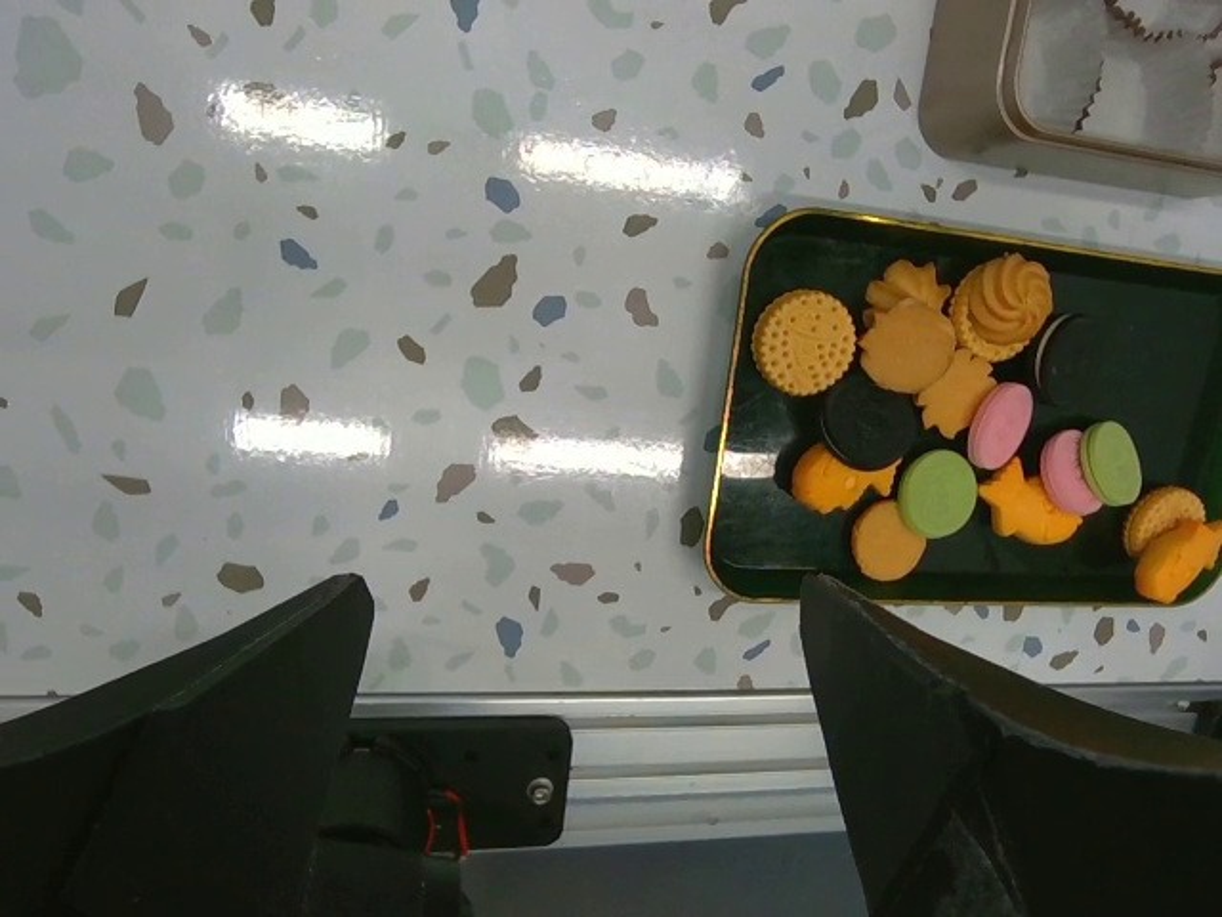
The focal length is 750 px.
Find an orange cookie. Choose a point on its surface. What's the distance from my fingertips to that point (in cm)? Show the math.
Where the fingertips would meet: pixel (582, 588), depth ~ 14.8 cm
Orange cookie: pixel (909, 342), depth ~ 33.1 cm
Ahead = object depth - fingertip depth = 33.1 - 14.8 = 18.3 cm
Right of the fingertips ~ 13.6 cm
Down from the fingertips ~ -7.9 cm
Total distance = sqrt(ahead**2 + right**2 + down**2) = sqrt(18.3**2 + 13.6**2 + (-7.9)**2) = 24.1 cm
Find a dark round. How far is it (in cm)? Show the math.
Position in the image: (871, 425)
Opposite edges: (824, 403), (910, 448)
Size in pixels = sqrt((910 - 824)**2 + (448 - 403)**2) = 97 px
Real size ~ 4.6 cm
Distance from the camera = focal length * real size / size in pixels = 750 * 4.6 / 97 = 35.6 cm
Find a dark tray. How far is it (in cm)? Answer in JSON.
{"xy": [1159, 367], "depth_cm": 39.8}
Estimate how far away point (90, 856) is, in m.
0.068
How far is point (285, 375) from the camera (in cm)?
30.8
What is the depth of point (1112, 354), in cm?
38.8
